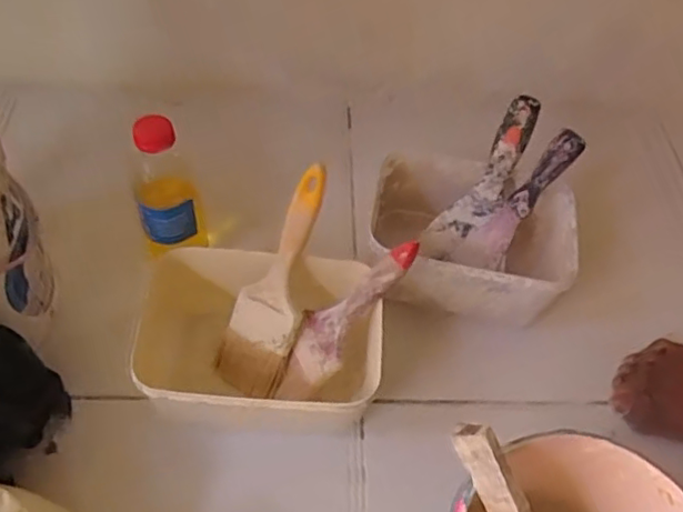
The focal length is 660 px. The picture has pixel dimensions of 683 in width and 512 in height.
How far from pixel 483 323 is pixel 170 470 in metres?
0.317

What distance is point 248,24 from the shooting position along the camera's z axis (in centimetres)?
73.1

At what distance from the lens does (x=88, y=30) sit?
69.1cm

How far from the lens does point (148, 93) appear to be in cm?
80.8

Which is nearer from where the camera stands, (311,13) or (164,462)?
(164,462)

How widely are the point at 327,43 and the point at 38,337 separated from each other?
1.469 feet

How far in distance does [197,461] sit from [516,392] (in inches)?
11.56

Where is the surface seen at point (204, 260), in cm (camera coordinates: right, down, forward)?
(-12.0, 0.4, 57.9)

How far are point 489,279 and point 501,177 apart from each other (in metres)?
0.115

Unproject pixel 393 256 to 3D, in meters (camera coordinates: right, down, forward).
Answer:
(0.043, 0.000, 0.543)

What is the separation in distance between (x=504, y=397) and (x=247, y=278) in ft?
0.856

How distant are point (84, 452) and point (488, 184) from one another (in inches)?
17.29

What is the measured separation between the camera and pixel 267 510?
550 mm

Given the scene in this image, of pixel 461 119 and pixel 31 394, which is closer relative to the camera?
pixel 31 394

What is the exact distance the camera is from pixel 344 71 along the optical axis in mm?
817

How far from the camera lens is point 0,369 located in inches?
19.77

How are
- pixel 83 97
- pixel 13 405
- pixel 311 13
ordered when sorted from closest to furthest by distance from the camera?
1. pixel 13 405
2. pixel 311 13
3. pixel 83 97

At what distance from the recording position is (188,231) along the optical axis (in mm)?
593

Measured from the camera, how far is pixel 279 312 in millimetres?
569

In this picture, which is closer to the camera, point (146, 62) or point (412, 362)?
point (412, 362)

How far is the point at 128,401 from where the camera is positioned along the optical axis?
579mm

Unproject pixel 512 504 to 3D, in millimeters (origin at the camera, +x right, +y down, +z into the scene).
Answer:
(102, 148, 394)

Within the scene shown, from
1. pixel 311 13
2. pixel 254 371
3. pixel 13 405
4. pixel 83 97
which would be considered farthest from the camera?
pixel 83 97
